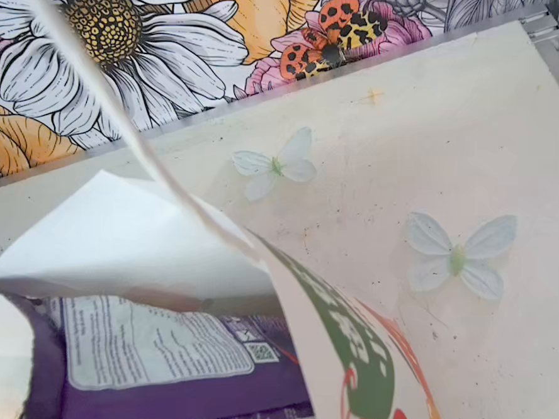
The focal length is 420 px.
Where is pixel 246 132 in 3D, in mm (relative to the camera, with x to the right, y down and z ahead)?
(-39, -93, 590)

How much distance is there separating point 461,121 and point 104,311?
0.441m

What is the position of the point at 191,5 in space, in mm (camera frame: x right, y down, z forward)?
(-101, -227, 557)

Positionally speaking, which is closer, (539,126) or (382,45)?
(539,126)

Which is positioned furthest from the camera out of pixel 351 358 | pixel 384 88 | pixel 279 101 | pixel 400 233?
pixel 279 101

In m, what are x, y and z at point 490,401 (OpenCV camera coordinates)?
(0.173, 0.147, 0.313)

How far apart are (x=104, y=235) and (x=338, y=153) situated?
38.4cm

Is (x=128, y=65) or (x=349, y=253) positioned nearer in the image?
(x=349, y=253)

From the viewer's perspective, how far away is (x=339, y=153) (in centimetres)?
51.6

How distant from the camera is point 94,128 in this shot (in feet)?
2.243

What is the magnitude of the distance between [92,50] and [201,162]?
18.4 centimetres

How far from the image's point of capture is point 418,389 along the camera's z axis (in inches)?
6.13

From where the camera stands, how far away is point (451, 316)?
36.2 cm

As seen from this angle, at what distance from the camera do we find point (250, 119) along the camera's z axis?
1.979 ft

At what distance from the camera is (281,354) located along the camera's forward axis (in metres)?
0.189

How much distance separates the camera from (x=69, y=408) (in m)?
0.133

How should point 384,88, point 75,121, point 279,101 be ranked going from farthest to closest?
point 75,121
point 279,101
point 384,88

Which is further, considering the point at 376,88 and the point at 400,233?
the point at 376,88

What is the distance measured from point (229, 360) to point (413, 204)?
32.1 cm

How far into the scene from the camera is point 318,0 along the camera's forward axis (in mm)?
555

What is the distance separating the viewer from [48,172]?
26.97 inches

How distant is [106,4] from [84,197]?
0.477 metres

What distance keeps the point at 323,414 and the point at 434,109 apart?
47.9 centimetres
